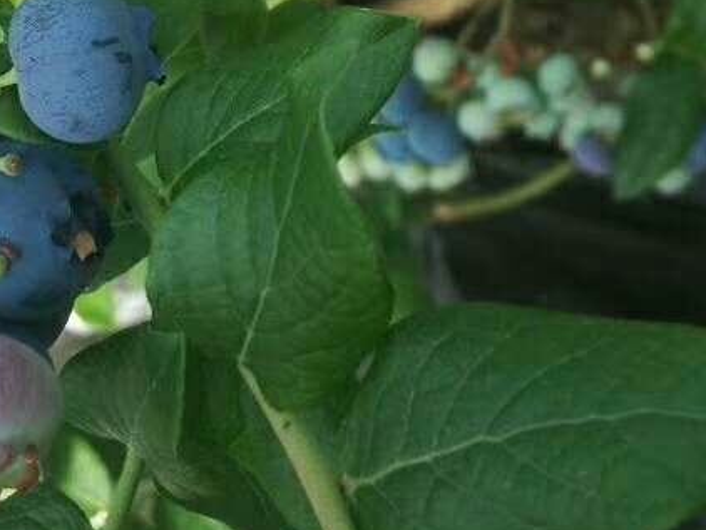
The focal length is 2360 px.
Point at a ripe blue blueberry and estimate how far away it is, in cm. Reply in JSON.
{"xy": [20, 231], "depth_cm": 20.8}
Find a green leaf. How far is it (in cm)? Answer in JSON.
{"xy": [551, 443], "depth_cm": 18.1}
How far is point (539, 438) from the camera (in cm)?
18.1
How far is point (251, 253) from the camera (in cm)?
18.9
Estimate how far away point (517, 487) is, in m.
0.18
